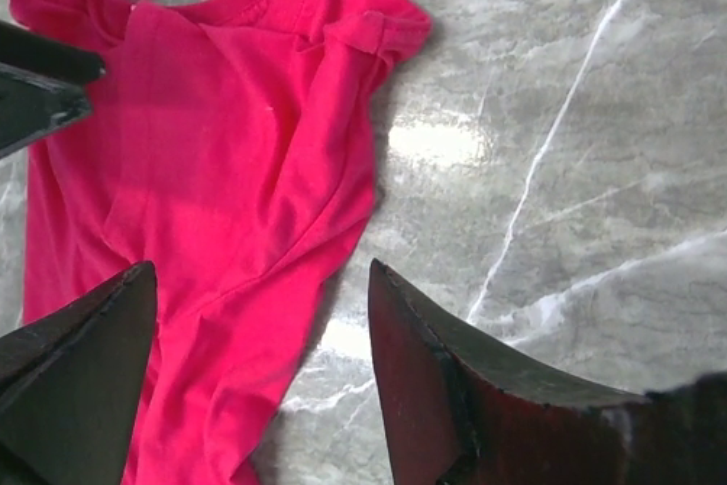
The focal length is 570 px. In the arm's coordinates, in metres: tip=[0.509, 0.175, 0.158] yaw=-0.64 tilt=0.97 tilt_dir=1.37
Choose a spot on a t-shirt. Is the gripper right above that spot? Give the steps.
T-shirt: at (210, 152)
Where the gripper would land: (425, 237)
Error right in the picture ≈ -0.111 m
Error up in the picture ≈ 0.042 m
Picture right, in the arm's axes = (cos(yaw), sin(yaw)) = (cos(-0.64), sin(-0.64)) = (0.802, -0.597)
Picture up, in the arm's axes = (-sin(yaw), cos(yaw)) = (0.597, 0.802)
Move = error right * picture right + error up * picture up = -0.111 * (0.802, -0.597) + 0.042 * (0.597, 0.802) = (-0.064, 0.100) m
New position = tip + move = (0.509, 0.175) + (-0.064, 0.100) = (0.445, 0.275) m
Length of the move = sqrt((-0.064)^2 + 0.100^2) = 0.119 m
Lined up (within 0.02 m)? 0.119 >= 0.02, so no
